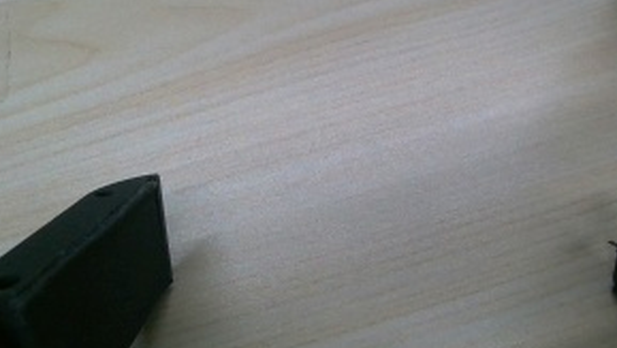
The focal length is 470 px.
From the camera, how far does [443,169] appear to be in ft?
0.359

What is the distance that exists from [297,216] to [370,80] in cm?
4.2

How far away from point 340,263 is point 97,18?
99mm

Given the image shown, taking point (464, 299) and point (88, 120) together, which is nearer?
point (464, 299)

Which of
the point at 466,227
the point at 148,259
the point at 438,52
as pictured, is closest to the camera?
the point at 148,259

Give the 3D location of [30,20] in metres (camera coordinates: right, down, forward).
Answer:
(-0.079, -0.044, 0.139)

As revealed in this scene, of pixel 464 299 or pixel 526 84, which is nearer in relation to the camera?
pixel 464 299

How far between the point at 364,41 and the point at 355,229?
54 mm

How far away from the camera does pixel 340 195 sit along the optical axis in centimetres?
10.9

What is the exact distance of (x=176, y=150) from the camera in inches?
4.62

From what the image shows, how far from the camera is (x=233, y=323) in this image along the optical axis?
0.327ft

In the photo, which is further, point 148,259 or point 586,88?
point 586,88

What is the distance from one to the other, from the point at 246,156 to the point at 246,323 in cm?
3.9

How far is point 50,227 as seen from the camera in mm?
72

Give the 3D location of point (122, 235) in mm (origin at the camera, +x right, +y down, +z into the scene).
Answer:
(-29, 10, 75)

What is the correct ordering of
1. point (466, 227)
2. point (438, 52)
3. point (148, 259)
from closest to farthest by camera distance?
point (148, 259), point (466, 227), point (438, 52)

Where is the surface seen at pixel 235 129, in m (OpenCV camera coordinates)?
(-0.018, -0.011, 0.118)

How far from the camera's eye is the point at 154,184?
3.30 inches

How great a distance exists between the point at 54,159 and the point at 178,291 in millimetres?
47

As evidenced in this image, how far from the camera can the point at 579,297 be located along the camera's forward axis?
9.5 centimetres

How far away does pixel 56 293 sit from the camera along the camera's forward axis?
6.2 cm

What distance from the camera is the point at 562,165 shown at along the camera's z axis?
4.23 inches

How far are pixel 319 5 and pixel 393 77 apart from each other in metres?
0.033
